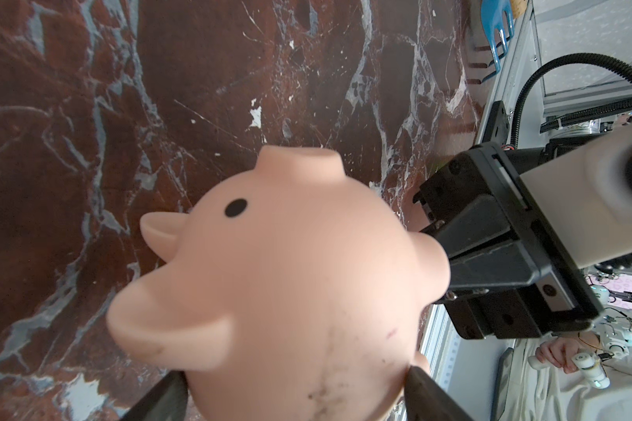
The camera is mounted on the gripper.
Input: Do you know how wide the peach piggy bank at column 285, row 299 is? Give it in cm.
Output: 9.1 cm
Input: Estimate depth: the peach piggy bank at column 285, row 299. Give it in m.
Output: 0.069 m
